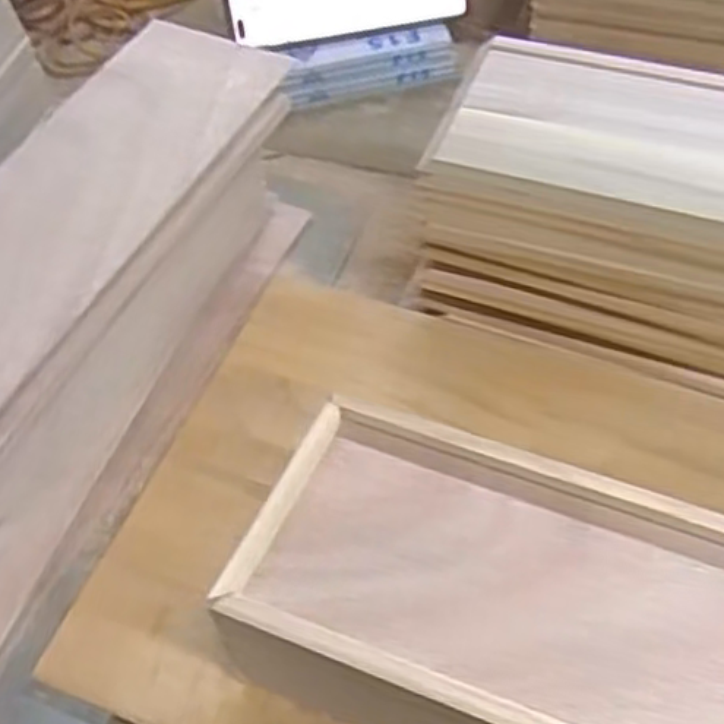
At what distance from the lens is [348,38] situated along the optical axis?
0.652 metres

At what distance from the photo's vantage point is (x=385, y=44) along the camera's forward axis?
0.654 m

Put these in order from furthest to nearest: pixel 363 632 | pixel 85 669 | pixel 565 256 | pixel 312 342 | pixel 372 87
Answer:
pixel 372 87
pixel 312 342
pixel 565 256
pixel 85 669
pixel 363 632

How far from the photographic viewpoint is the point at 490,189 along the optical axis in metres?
0.442

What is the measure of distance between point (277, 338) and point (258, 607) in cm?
21.7

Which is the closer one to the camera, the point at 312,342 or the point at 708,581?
the point at 708,581

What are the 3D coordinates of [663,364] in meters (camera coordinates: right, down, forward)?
(0.157, 0.002, 0.495)

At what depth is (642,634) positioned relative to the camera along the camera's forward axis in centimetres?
32.5

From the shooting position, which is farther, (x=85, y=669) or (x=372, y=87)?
(x=372, y=87)

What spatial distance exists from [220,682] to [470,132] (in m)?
0.272

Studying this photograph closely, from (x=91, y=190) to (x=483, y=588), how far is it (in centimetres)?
26.6

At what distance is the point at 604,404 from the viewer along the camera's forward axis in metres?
0.496

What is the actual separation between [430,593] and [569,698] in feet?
0.192

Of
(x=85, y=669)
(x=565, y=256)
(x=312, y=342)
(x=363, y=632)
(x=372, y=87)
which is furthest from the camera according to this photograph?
(x=372, y=87)

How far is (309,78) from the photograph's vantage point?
653 millimetres

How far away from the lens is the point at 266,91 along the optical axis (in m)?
0.500

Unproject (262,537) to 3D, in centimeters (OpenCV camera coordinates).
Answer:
(-3.7, 6.6, 35.5)

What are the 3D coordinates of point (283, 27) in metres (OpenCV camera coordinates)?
(-0.053, -0.226, 0.647)

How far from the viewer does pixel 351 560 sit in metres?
0.348

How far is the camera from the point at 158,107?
0.491 metres

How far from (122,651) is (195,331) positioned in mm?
176

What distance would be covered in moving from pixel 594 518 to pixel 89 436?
0.238 m

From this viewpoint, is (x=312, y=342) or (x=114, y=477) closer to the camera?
(x=114, y=477)
